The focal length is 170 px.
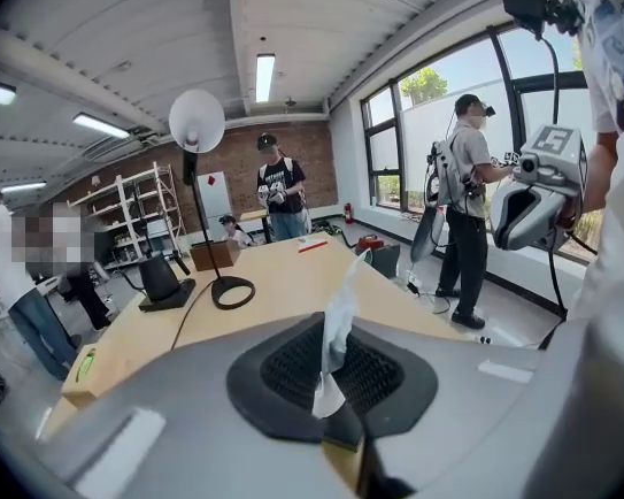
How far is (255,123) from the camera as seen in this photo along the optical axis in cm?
315.2

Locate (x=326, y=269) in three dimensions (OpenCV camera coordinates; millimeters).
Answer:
(56, 76, 649)

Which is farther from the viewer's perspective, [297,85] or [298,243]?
[297,85]

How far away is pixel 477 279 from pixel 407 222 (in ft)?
5.295

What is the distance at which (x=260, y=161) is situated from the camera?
3.663 m

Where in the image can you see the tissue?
(343, 296)

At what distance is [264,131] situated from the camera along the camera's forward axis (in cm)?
341.7

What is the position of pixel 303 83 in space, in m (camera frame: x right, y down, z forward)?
(-0.200, -3.013, 2.338)

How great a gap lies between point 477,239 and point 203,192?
404.2cm

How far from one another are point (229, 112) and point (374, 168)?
11.241ft

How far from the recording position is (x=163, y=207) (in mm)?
2739

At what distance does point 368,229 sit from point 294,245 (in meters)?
2.755

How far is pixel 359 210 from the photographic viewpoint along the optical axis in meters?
3.613

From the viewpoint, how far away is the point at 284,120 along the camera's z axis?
3244mm

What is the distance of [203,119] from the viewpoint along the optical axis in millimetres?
340

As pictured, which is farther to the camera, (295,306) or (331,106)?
(331,106)

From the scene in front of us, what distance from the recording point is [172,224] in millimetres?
3402

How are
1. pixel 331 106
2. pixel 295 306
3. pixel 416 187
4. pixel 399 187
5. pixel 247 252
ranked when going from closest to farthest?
pixel 295 306
pixel 247 252
pixel 416 187
pixel 399 187
pixel 331 106
